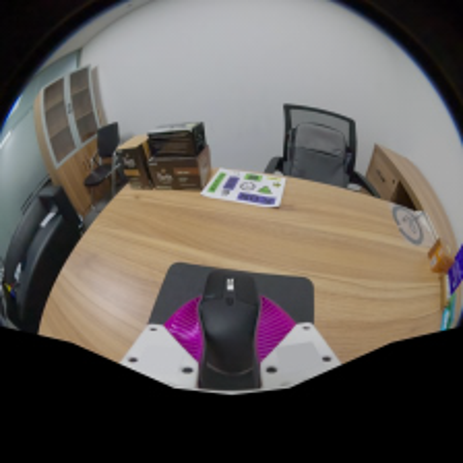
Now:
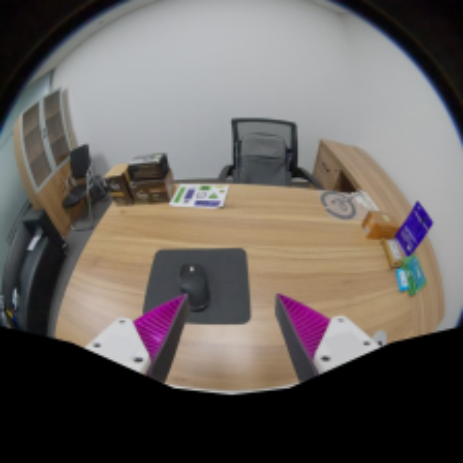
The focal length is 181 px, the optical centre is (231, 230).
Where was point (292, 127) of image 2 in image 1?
[350, 124]
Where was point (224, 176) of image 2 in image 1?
[272, 169]
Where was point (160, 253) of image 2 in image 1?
[177, 267]
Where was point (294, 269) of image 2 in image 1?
[370, 315]
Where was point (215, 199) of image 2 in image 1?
[268, 195]
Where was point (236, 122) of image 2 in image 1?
[289, 109]
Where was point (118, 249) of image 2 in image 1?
[120, 249]
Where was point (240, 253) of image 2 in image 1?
[307, 286]
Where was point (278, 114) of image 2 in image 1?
[330, 110]
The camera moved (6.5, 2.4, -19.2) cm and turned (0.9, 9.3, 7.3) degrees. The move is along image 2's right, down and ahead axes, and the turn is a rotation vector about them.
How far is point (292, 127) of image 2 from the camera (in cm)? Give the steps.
In image 1: (350, 124)
Lens distortion: too large to triangulate
Depth by eye ≈ 98.4 cm
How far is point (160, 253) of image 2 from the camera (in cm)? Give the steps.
In image 1: (177, 267)
Lens distortion: too large to triangulate
Depth by eye ≈ 48.9 cm
